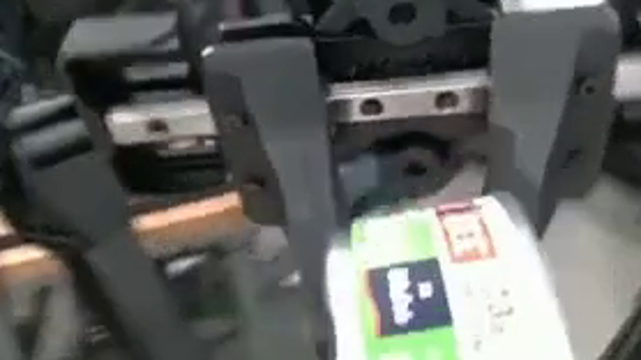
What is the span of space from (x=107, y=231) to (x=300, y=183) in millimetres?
289

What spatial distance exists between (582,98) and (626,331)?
36.7 cm

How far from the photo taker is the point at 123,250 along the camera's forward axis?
440 millimetres

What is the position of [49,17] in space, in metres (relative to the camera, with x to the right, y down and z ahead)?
(-0.135, -0.080, 0.386)

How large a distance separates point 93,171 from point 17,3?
9.8 cm

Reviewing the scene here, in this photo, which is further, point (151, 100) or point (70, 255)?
point (70, 255)

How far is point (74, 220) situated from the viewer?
0.425 metres

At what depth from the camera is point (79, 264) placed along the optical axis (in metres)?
0.434

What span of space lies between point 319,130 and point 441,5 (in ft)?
0.148

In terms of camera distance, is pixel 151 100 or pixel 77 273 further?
pixel 77 273

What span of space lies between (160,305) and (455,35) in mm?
305

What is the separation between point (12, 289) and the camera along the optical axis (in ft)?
5.025

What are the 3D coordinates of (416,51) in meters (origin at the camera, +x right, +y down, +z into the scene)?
(0.024, -0.032, 0.194)

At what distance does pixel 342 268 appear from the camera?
115 mm

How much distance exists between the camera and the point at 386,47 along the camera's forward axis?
0.196m

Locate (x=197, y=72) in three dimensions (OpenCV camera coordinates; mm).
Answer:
(-34, -29, 210)

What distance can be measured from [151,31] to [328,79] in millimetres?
52

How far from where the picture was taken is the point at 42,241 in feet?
1.431

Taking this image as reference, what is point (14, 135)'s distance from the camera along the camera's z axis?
0.409 meters

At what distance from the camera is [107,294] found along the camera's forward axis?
43.3cm
